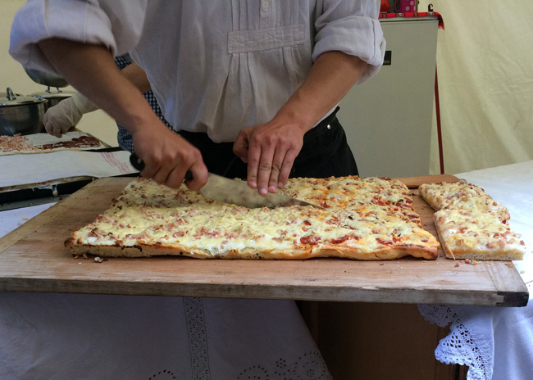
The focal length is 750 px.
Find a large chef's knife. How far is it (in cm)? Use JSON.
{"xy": [234, 191], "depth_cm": 125.3}
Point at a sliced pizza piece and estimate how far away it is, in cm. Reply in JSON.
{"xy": [477, 235], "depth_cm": 106.8}
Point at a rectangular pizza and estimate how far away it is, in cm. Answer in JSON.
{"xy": [262, 228], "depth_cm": 114.1}
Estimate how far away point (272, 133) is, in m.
1.17
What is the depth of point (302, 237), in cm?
110.2
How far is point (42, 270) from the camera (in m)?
1.06
